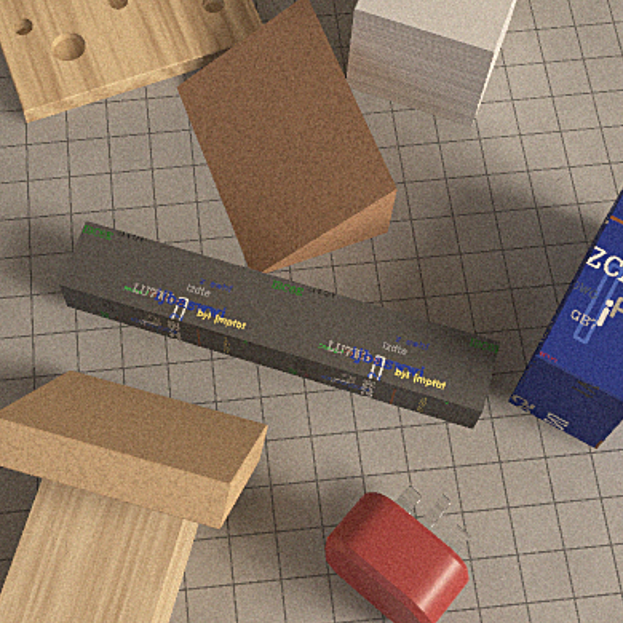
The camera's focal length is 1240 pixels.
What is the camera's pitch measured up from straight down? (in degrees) ~22°
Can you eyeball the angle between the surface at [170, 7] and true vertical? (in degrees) ~90°
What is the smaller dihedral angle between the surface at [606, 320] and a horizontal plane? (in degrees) ~0°
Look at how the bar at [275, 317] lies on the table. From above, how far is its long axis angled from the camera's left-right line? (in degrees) ~17°
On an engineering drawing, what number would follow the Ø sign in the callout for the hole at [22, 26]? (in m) ~0.01 m
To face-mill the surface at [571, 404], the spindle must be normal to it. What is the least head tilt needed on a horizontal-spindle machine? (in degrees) ~0°
